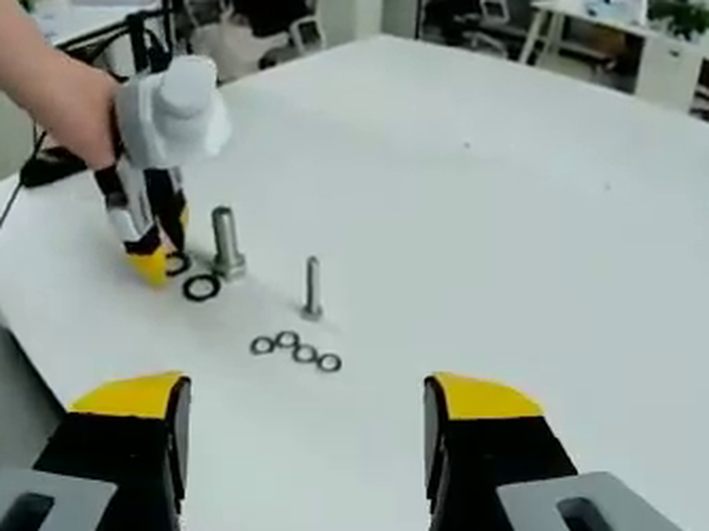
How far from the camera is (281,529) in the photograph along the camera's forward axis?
0.757 feet

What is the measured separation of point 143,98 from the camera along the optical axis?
254 millimetres

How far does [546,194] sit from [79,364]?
53.6 cm

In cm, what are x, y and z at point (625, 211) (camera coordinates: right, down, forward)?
(35.6, -5.2, 50.8)

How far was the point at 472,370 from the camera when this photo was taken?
0.331 m

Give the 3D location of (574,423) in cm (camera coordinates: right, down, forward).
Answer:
(16.4, 12.2, 29.0)

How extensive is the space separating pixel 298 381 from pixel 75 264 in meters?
0.256

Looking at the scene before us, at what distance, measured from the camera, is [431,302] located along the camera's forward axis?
384mm

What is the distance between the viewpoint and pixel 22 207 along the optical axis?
44.6cm

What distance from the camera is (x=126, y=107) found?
0.258 meters

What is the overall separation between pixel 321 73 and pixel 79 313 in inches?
28.13

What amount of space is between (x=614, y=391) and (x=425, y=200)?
296mm

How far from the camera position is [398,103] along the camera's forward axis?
74.3 cm

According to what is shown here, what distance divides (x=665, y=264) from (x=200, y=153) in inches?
19.52

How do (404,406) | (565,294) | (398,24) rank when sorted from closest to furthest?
(404,406) → (565,294) → (398,24)

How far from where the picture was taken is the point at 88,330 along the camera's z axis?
0.326 meters

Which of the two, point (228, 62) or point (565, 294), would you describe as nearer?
point (565, 294)

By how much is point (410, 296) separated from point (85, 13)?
30.44 inches

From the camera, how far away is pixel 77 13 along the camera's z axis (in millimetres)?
647

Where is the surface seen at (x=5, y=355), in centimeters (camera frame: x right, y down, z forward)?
(-28.9, 9.4, 29.4)

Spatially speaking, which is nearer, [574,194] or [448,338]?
[448,338]

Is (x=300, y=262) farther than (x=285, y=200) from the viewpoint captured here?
No

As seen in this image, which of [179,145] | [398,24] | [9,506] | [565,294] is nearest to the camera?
[9,506]
